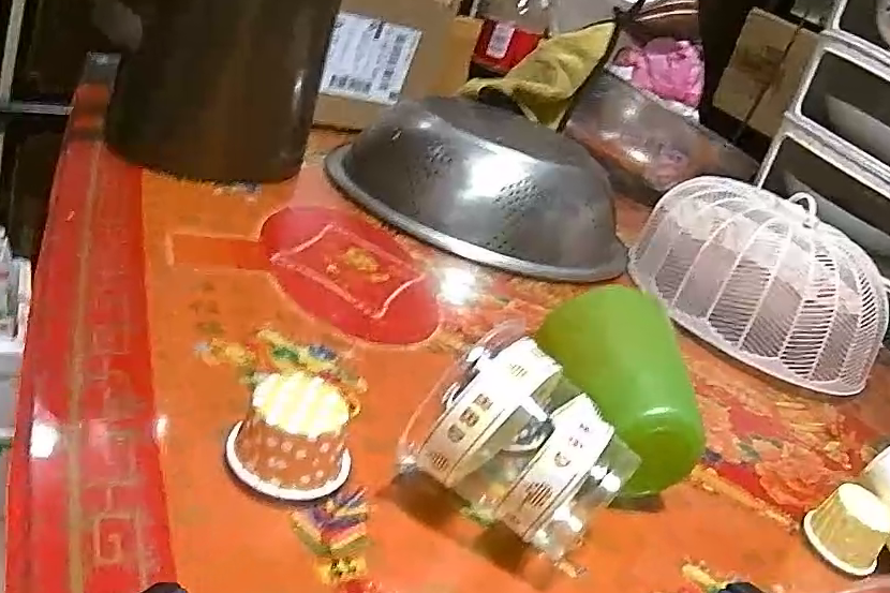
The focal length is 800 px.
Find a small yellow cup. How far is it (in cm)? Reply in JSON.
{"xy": [849, 528], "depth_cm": 37.1}
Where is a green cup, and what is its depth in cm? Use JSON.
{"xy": [624, 377], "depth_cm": 34.5}
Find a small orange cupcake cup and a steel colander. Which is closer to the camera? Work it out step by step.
Small orange cupcake cup: pixel (292, 436), depth ≈ 28.2 cm
Steel colander: pixel (485, 201), depth ≈ 54.5 cm
Compare the depths: 28.2 < 54.5
Answer: small orange cupcake cup
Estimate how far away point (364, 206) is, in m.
0.558
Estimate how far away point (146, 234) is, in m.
0.431
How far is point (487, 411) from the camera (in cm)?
28.3
